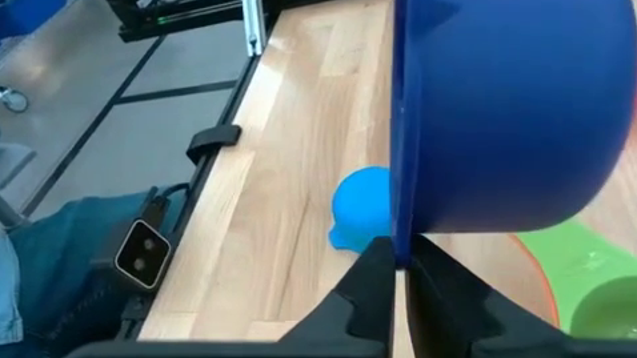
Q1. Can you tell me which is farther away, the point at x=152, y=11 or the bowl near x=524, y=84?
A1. It's the point at x=152, y=11.

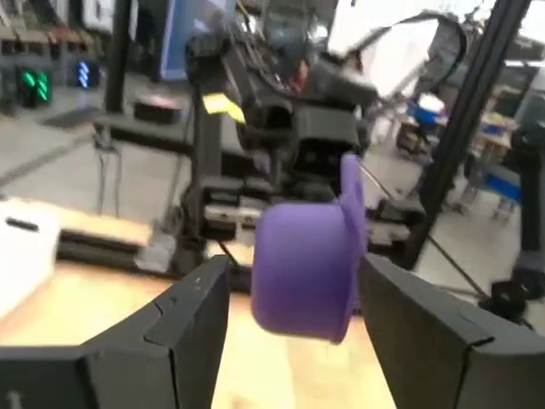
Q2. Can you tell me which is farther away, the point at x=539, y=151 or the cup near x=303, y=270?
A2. It's the point at x=539, y=151.

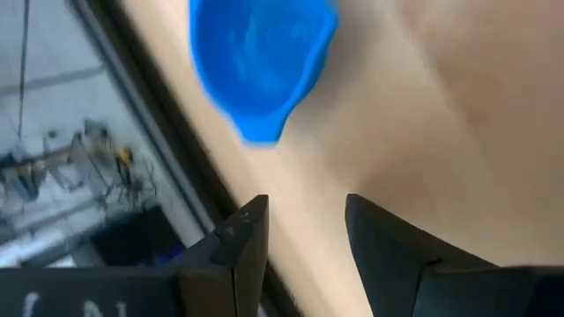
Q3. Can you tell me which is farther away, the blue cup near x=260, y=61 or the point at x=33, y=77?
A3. It's the point at x=33, y=77.

